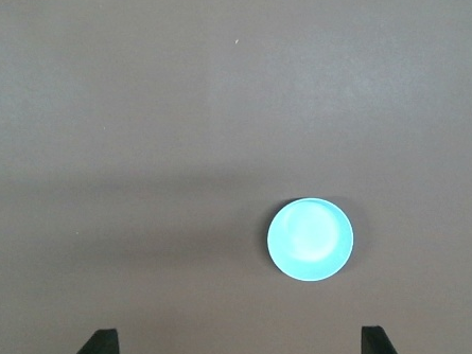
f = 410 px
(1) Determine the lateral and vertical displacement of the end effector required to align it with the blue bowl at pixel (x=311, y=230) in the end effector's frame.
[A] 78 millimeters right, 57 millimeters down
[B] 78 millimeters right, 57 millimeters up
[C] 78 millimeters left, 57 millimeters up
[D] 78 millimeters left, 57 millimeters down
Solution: A
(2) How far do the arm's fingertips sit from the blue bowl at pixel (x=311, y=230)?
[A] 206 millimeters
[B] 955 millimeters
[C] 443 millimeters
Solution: C
